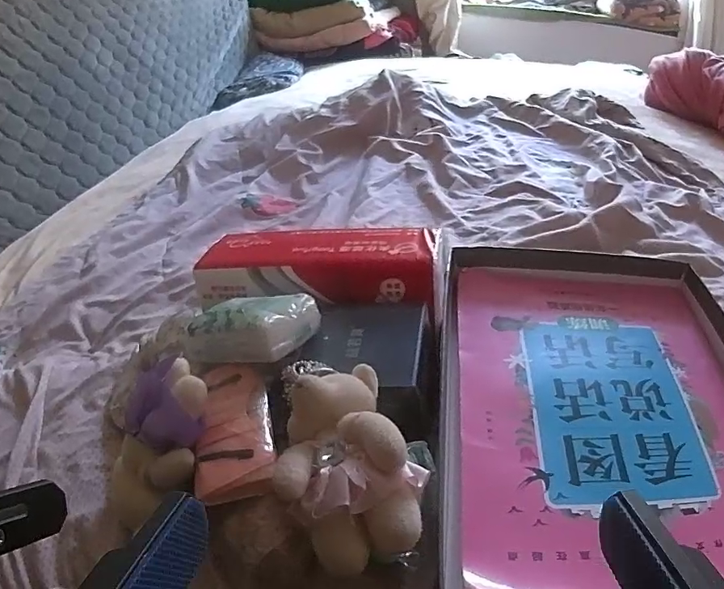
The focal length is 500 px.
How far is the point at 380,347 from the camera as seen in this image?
28.6 cm

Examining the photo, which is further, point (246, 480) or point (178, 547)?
point (246, 480)

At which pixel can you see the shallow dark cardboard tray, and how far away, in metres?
(642,421), 0.277 metres

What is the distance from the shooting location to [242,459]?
0.742ft

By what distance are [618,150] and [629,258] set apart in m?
0.39

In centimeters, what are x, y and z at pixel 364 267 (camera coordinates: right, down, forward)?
(0.2, -1.8, 32.7)

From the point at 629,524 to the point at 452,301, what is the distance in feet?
0.98

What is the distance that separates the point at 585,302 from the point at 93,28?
3.550ft

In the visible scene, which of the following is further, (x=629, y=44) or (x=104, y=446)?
(x=629, y=44)

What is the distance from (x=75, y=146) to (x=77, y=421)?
0.71 meters

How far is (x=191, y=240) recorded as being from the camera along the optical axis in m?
0.57

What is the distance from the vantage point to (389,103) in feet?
2.65

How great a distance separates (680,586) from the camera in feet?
0.20

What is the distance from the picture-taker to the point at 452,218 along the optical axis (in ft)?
1.81

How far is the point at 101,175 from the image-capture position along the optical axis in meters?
0.89

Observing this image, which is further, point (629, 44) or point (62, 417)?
point (629, 44)

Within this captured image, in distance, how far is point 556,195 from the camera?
1.945ft

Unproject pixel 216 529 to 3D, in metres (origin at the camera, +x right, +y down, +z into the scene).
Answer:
(-0.079, 0.121, 0.235)
